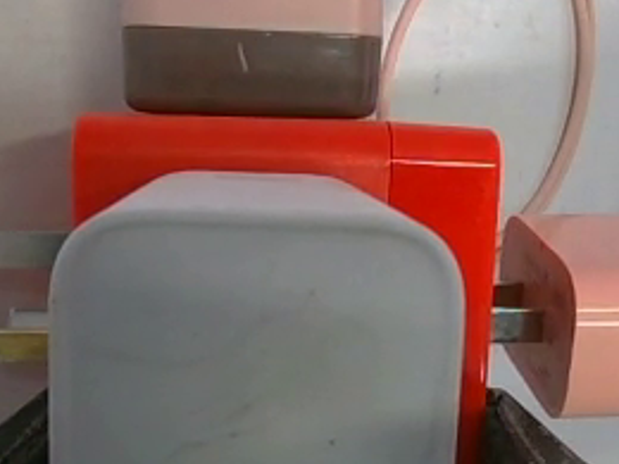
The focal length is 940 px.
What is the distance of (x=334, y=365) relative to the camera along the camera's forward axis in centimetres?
8.5

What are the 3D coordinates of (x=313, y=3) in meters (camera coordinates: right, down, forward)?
(0.001, -0.035, 0.147)

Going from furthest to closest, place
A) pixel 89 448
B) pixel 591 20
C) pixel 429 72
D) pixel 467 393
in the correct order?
pixel 591 20 → pixel 429 72 → pixel 467 393 → pixel 89 448

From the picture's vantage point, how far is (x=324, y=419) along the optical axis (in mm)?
85

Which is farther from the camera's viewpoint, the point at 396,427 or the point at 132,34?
the point at 132,34

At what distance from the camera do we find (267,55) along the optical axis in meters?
0.147

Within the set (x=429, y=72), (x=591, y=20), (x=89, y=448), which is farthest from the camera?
(x=591, y=20)

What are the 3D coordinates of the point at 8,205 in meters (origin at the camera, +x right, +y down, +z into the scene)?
(-0.054, -0.004, 0.168)

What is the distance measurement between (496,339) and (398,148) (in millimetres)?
43

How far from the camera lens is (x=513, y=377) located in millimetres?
284

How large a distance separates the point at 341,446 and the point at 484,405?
0.050 metres

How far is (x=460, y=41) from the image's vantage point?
0.249 metres

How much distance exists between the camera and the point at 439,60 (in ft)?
0.801

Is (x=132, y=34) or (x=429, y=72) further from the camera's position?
(x=429, y=72)

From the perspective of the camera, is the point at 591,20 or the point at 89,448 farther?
the point at 591,20

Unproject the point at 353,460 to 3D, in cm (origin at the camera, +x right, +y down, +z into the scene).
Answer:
(0.4, 2.1, 8.5)

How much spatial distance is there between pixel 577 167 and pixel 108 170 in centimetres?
20.2

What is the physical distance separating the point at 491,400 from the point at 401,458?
0.166ft

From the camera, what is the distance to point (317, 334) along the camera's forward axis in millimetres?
85

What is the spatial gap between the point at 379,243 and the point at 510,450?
0.133 ft

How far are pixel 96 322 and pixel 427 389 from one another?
31 millimetres

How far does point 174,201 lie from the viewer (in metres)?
0.090

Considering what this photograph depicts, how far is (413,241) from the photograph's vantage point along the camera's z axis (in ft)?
0.282
